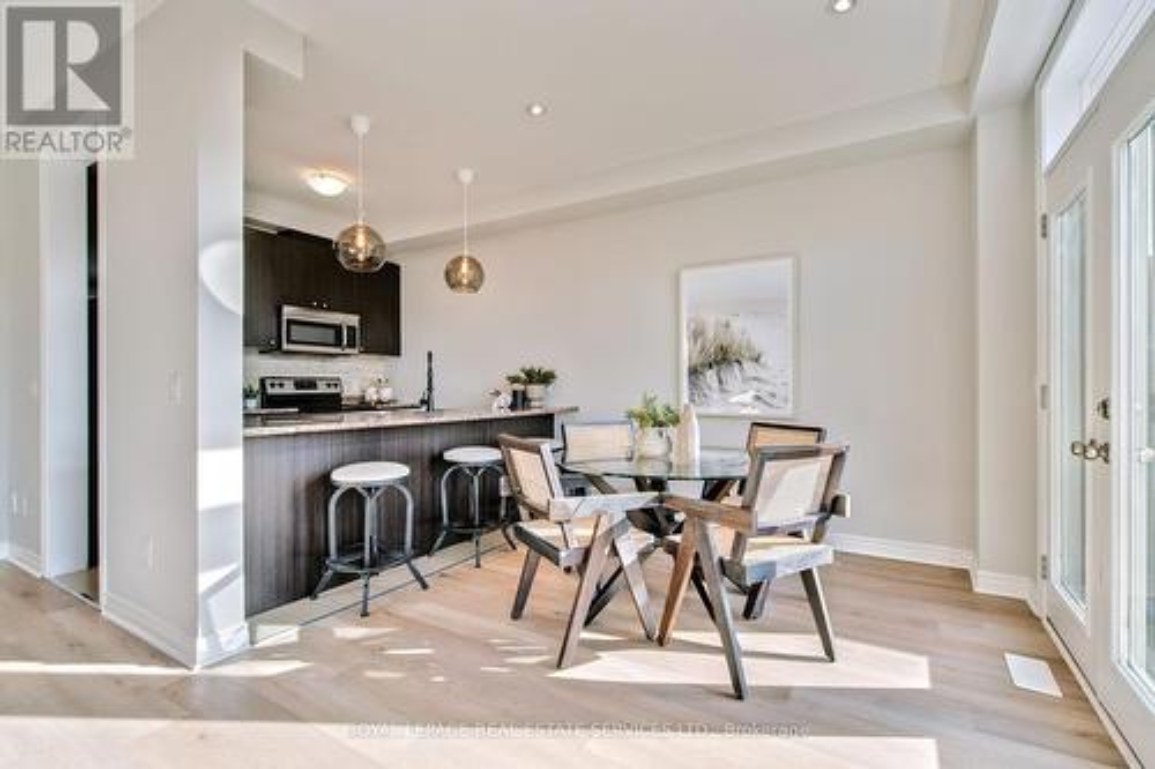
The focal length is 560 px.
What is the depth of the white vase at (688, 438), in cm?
302.3
